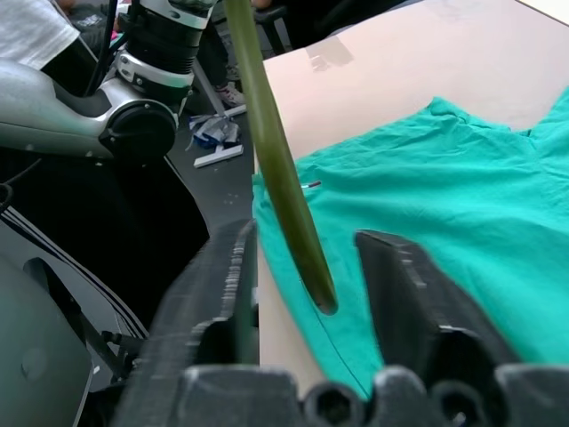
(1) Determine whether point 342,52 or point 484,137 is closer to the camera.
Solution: point 484,137
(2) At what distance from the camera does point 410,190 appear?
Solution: 11.8 inches
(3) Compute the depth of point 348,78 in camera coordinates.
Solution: 18.6 inches
